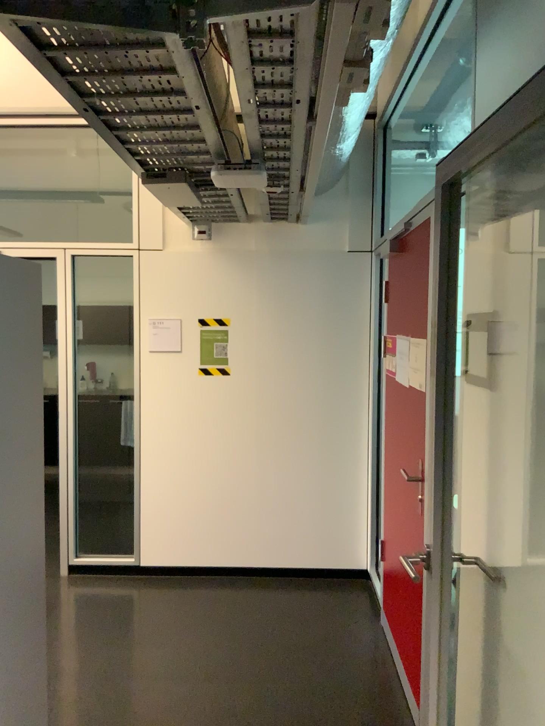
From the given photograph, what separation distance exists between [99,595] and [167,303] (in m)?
1.85

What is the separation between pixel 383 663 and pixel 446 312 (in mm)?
2127

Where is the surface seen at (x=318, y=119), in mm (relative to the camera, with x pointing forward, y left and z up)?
(1854, -142, 718)

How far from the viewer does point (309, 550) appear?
13.1 feet

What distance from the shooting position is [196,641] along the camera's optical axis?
3170 mm

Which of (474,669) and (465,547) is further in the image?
(474,669)

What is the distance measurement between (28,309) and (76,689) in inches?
70.5

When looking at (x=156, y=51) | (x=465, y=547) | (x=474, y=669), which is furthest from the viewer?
(x=474, y=669)

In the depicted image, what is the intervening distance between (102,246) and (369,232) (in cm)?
168

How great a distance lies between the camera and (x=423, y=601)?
1687mm

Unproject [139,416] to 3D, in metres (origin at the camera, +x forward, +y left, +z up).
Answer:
(3.95, 0.86, -0.40)

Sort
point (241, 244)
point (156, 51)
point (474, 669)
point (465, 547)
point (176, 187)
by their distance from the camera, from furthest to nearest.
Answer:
point (241, 244)
point (176, 187)
point (474, 669)
point (465, 547)
point (156, 51)

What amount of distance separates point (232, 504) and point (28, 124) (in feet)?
9.15

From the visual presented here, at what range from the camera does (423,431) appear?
98.2 inches

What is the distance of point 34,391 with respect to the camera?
214cm

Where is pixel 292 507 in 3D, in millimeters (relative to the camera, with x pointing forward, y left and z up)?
(3969, -137, -995)

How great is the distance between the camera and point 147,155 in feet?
7.54

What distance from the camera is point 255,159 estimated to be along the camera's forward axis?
95.0 inches

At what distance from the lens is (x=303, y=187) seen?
3020 mm

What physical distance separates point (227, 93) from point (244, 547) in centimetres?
303

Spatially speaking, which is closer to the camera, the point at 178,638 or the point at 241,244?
the point at 178,638

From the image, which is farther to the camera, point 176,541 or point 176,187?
point 176,541

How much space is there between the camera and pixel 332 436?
3947 mm
